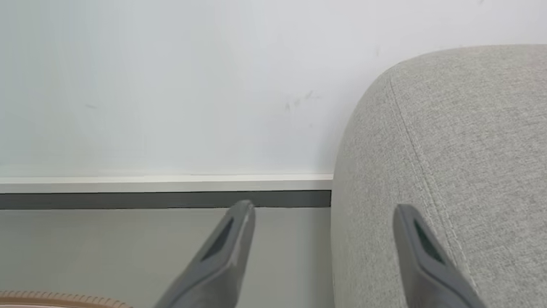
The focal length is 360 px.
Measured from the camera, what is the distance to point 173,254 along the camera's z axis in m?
0.567

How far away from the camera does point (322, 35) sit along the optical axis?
1.480ft

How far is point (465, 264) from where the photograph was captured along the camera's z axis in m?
0.143

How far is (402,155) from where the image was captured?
22.4 centimetres

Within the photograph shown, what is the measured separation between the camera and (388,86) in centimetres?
29.5

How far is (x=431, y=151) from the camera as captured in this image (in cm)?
20.6

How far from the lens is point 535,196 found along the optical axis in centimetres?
14.9

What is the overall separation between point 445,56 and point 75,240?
0.603m

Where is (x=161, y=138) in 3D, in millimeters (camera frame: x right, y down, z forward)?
(-166, -22, 563)

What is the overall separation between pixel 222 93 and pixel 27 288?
39.5 cm

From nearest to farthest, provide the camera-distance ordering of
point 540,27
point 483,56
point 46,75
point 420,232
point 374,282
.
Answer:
point 420,232 < point 374,282 < point 483,56 < point 540,27 < point 46,75

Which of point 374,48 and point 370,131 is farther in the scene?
point 374,48

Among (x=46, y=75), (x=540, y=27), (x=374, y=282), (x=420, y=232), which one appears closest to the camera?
(x=420, y=232)

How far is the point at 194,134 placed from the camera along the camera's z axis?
555 millimetres

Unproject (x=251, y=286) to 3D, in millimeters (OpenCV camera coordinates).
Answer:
(-34, 194, 509)

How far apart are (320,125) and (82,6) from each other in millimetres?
323

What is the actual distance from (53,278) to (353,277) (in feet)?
1.653

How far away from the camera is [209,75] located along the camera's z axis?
498 millimetres

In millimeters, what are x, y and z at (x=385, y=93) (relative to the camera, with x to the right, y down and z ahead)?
(92, -51, 290)

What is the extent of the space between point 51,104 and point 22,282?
0.860 ft

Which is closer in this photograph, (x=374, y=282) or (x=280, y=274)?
(x=374, y=282)

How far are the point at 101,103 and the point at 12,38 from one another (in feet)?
0.395

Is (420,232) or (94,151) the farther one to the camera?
(94,151)
